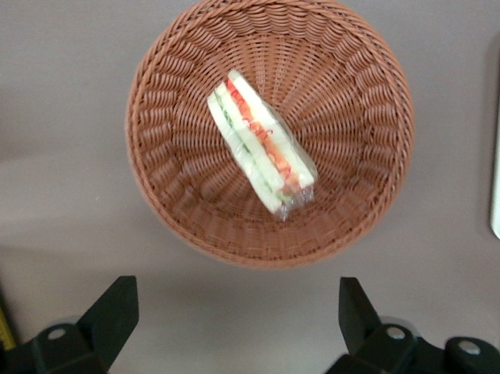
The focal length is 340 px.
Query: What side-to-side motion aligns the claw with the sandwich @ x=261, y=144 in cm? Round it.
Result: Right by 1 centimeter
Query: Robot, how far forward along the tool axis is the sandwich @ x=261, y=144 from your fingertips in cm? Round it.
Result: 15 centimeters
